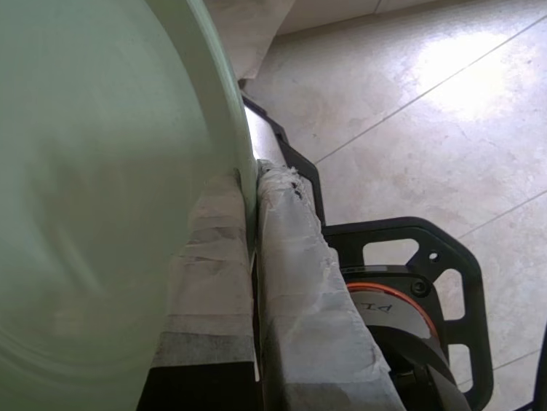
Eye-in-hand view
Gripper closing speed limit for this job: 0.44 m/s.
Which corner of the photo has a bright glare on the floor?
The top right
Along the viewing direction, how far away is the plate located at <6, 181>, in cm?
18.9
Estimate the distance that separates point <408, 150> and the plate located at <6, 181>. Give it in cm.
105.8
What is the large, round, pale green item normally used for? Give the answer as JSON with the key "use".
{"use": "holding or serving food"}
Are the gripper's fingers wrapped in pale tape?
Yes
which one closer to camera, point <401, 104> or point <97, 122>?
point <97, 122>
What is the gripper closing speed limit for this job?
The gripper closing speed limit is 0.44 m/s.
